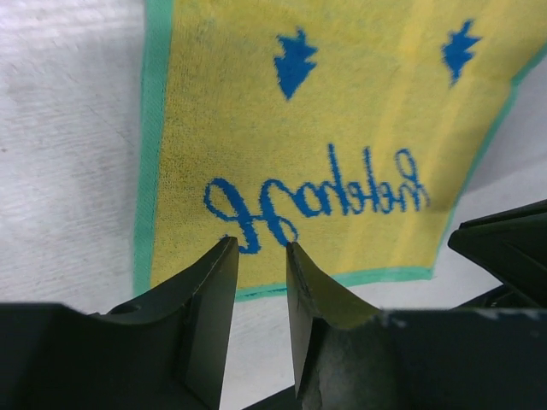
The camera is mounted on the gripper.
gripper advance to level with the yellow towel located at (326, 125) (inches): 3.4
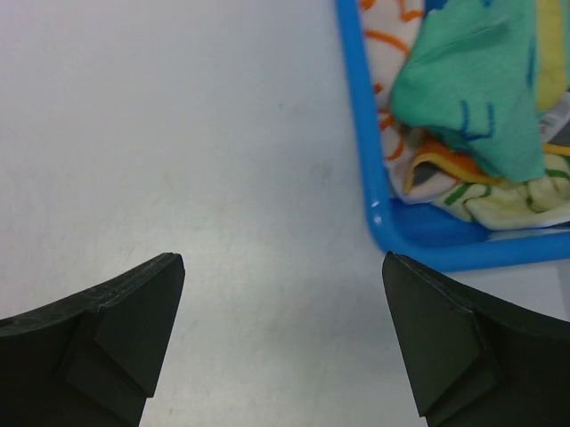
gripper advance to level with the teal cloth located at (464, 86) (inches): 7.7
